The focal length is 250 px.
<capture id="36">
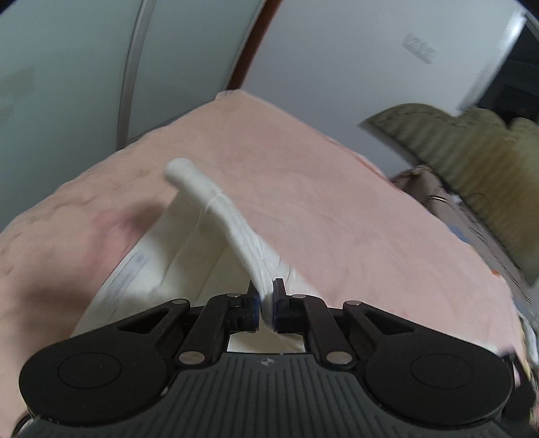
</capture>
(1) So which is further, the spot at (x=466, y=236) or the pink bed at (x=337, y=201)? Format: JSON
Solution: {"estimate": "spot at (x=466, y=236)"}
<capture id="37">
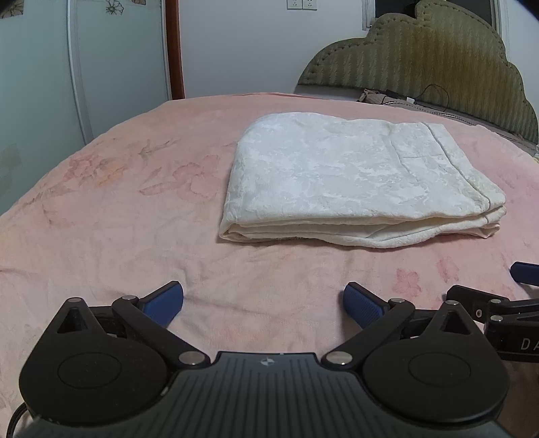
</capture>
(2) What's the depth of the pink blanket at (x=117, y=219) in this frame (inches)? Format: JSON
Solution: {"estimate_in": 8.2}
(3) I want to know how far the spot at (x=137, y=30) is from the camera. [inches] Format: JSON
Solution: {"estimate_in": 33.9}
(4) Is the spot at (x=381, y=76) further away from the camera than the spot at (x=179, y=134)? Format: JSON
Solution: {"estimate": true}
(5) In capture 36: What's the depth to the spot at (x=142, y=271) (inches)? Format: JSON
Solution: {"estimate_in": 7.5}
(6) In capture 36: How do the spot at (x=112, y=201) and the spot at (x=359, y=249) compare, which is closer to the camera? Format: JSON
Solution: {"estimate": "spot at (x=112, y=201)"}
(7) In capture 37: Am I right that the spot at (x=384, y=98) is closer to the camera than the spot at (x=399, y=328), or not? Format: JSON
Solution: {"estimate": false}
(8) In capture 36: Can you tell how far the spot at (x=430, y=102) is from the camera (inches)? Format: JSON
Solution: {"estimate_in": 41.0}
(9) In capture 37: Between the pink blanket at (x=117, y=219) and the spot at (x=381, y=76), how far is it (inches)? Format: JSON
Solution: {"estimate_in": 59.8}
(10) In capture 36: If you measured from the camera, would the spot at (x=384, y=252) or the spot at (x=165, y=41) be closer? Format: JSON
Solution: {"estimate": "spot at (x=384, y=252)"}
